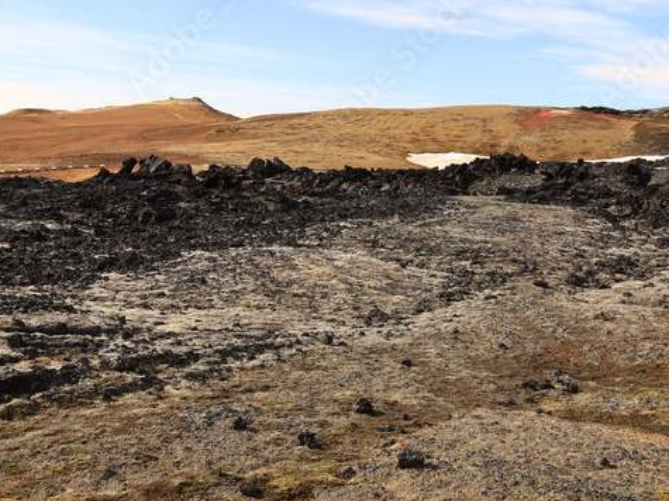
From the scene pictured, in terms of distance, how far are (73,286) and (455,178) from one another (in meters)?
23.5

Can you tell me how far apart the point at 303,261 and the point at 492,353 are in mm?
6899

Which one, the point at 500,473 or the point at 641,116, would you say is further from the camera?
the point at 641,116

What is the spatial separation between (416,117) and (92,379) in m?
61.0

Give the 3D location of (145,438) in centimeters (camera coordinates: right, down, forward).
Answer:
(-252, 251, 1155)

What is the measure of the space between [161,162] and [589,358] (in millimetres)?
23929

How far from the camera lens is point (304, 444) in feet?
37.9

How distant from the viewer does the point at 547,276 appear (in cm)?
2250

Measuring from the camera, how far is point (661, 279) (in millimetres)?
22387

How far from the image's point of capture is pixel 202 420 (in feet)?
40.1

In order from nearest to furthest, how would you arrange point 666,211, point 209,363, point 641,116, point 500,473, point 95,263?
point 500,473
point 209,363
point 95,263
point 666,211
point 641,116

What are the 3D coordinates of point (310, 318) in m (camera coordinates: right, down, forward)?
(-0.50, 1.40, 17.93)

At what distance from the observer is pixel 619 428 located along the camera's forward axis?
41.6 feet

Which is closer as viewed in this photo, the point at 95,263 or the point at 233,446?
the point at 233,446

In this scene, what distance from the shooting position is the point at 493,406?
13.5 m

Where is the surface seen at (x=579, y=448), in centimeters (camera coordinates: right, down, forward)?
(319, 259, 1158)

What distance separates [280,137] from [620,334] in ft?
164

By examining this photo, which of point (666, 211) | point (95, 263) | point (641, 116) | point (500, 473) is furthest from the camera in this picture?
point (641, 116)

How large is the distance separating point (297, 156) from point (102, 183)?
78.0 feet

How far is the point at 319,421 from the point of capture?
1250 centimetres

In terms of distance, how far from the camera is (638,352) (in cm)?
1653

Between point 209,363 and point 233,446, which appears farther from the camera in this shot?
point 209,363

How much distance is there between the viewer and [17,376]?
42.7 feet
